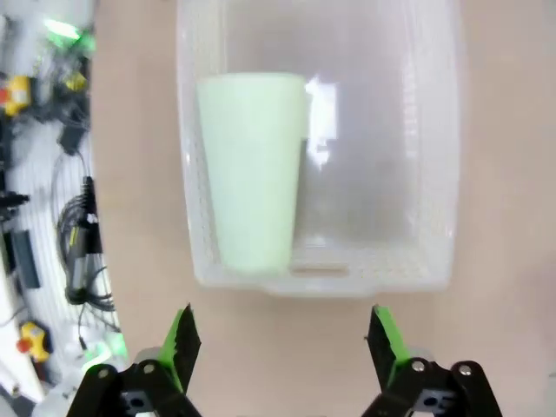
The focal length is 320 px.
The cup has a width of 6.9 cm.
